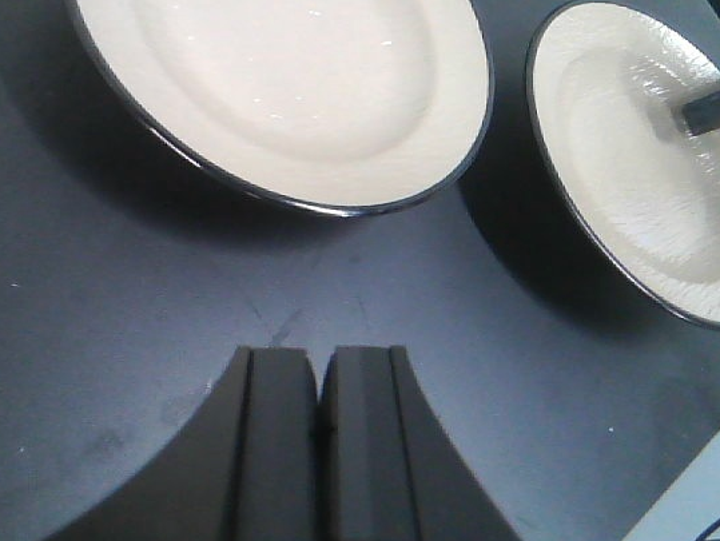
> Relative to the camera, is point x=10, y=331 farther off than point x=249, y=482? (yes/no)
Yes.
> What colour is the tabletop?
Dark blue-grey
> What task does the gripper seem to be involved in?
Probably handling or arranging plates
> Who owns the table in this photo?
Can't tell from the photo
